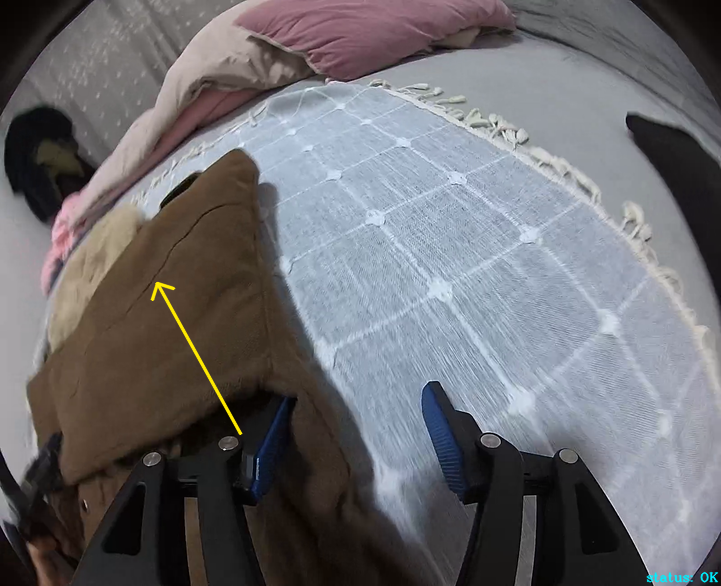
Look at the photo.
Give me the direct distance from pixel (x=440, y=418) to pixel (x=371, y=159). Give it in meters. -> 0.200 meters
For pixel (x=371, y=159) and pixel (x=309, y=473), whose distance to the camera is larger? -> pixel (x=371, y=159)
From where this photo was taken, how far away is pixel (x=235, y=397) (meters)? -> 0.111 meters
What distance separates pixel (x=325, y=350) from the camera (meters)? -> 0.141 meters
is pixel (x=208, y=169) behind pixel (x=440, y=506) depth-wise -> yes
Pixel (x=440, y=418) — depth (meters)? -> 0.091 meters
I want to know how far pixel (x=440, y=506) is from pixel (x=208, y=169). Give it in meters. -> 0.277 meters
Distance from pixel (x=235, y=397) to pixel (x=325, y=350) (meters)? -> 0.052 meters
